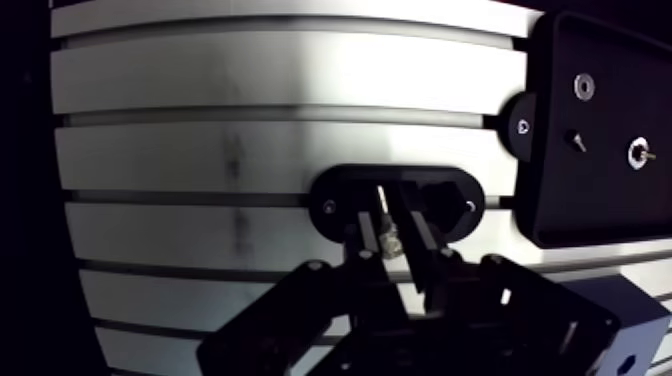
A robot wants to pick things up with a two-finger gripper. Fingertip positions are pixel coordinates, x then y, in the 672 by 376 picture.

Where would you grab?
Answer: [[558, 155], [585, 128]]

